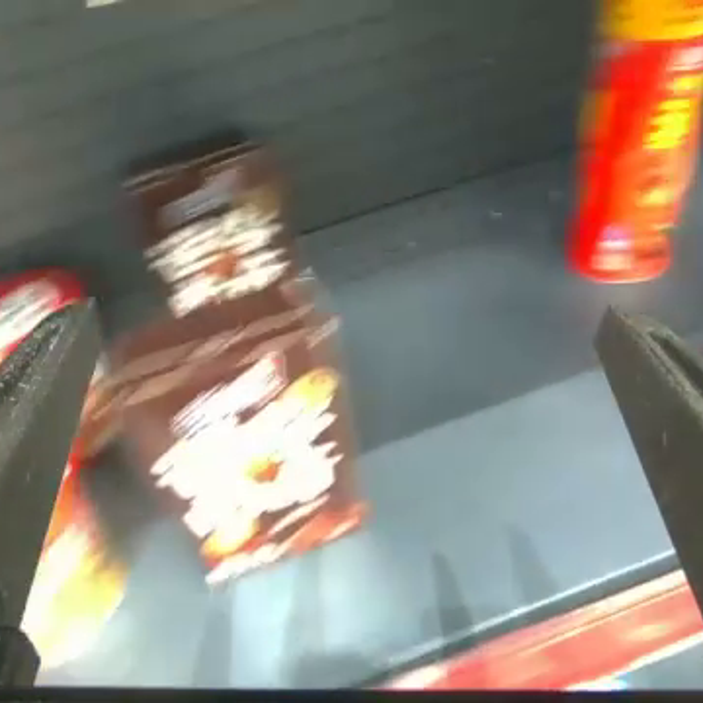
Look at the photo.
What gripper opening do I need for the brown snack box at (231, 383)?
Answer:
About 9.2cm, judging by the image.
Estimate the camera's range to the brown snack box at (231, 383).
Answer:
25.3cm.
